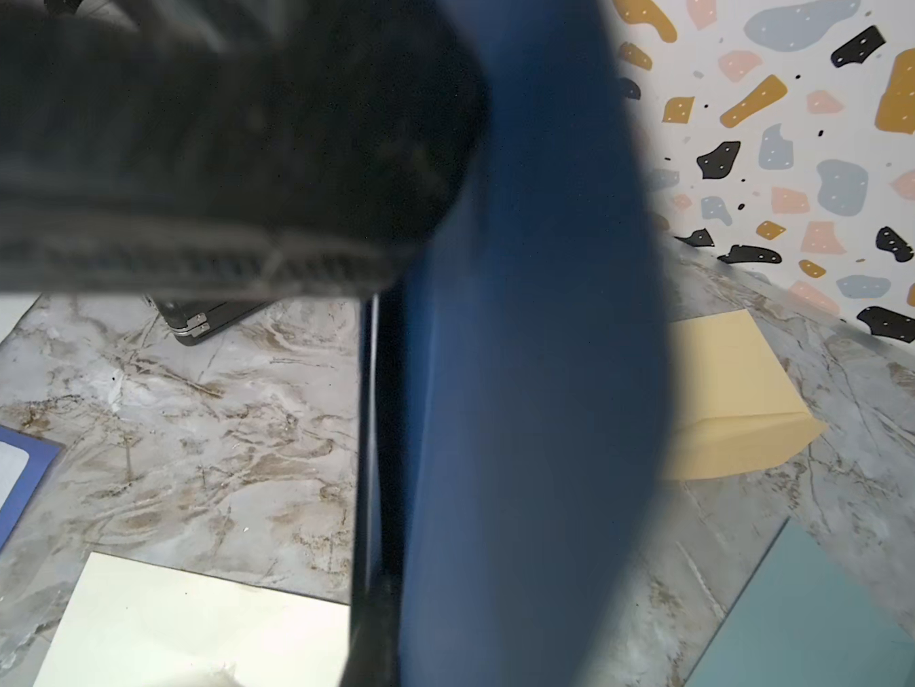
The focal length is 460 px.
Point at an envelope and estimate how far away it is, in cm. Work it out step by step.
Position in the image: (746, 423)
Opposite edges: (724, 313), (750, 471)
Size in the image = √((750 - 724)² + (471 - 313)²) = 160 px
True size ≈ 14.7 cm
Distance = focal length · true size / size in the image = 460 · 14.7 / 160 = 42.3 cm
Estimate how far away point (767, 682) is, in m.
0.321
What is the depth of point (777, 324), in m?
0.464
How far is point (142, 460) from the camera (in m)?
0.344
